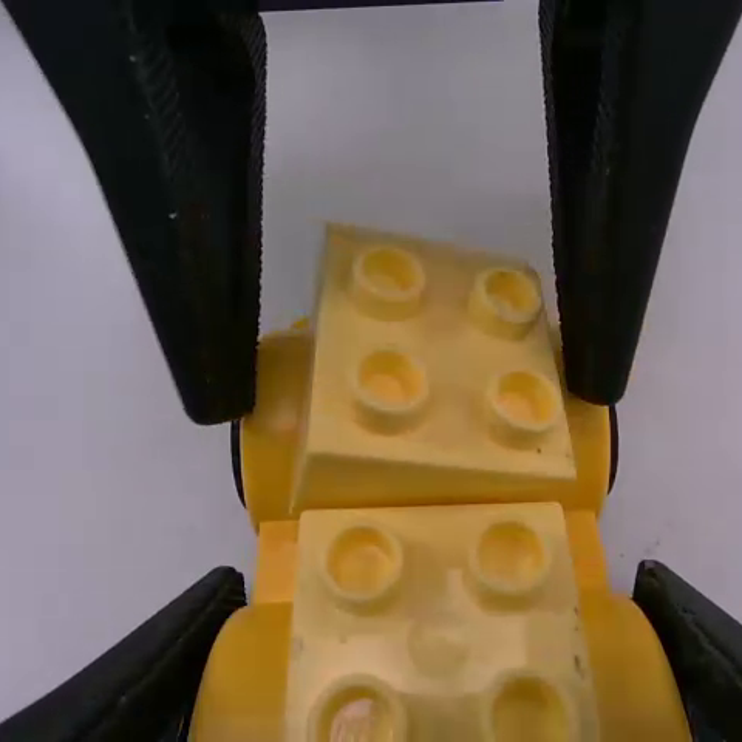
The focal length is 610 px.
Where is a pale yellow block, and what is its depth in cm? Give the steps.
Pixel: (438, 629)
Endpoints: (292, 622), (580, 622)
Span in the image = 580 - 292 = 288 px
Actual span ≈ 3.1 cm
Distance = focal length × actual span / span in the image = 610 × 3.1 / 288 = 6.6 cm
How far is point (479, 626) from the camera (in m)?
0.065
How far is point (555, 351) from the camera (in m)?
0.090
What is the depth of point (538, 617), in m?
0.066
